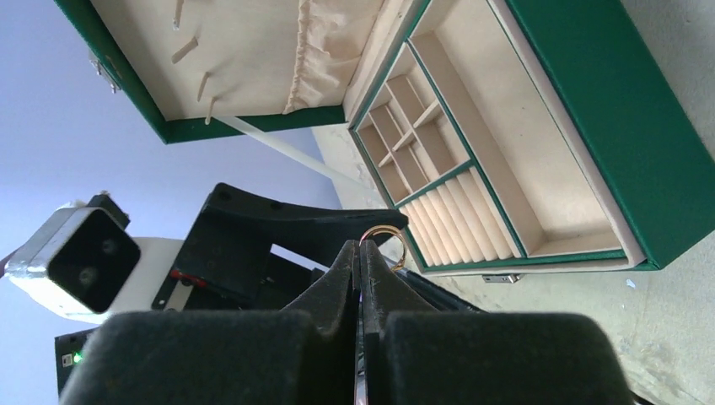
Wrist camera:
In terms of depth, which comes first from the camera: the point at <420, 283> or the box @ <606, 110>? The box @ <606, 110>.
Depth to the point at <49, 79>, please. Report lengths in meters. 0.582 m.
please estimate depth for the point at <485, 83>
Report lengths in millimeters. 205 mm.
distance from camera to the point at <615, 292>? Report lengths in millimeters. 237 mm.
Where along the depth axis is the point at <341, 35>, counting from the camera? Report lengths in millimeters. 239 mm.
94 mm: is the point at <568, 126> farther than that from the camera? Yes.
